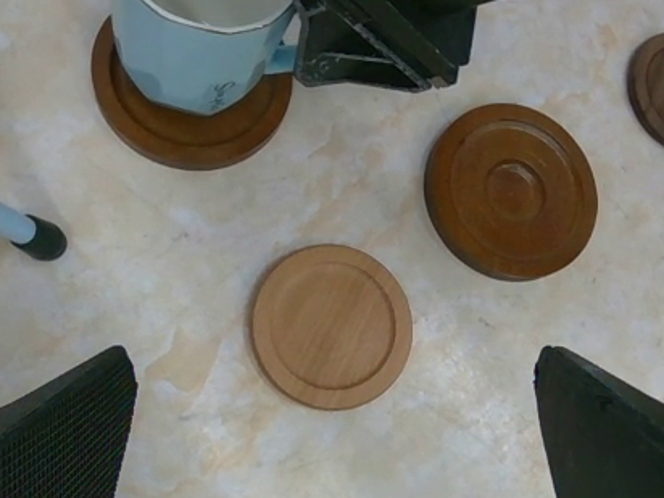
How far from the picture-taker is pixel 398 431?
1.236 feet

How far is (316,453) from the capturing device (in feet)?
1.195

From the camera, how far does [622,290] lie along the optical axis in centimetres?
43.0

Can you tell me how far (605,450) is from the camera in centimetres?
11.1

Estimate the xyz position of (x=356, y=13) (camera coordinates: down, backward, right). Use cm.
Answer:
(-8.5, -25.6, 0.9)

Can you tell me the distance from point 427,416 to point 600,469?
276 mm

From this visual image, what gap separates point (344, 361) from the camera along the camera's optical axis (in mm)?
373

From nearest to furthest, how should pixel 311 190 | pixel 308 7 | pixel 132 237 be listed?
pixel 308 7
pixel 132 237
pixel 311 190

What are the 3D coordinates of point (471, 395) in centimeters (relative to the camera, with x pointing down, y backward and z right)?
(8.3, -39.1, 7.9)

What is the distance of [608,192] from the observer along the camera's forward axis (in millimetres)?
445

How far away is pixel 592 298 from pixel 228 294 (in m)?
0.221

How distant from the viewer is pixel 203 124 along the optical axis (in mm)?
382

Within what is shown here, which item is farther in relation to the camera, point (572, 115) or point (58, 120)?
point (572, 115)

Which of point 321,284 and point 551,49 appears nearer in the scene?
point 321,284

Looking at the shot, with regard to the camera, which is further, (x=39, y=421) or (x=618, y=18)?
(x=618, y=18)

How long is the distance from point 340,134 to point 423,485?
0.669ft

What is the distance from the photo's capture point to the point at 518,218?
41.8 cm

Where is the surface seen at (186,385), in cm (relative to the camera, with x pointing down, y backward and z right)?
(7.1, -35.7, -7.5)

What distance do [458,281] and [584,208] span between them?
0.094 meters

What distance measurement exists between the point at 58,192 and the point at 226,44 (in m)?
0.135

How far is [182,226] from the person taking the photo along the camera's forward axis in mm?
377

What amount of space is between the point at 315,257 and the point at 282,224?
2.6cm

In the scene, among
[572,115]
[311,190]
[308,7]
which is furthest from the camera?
[572,115]
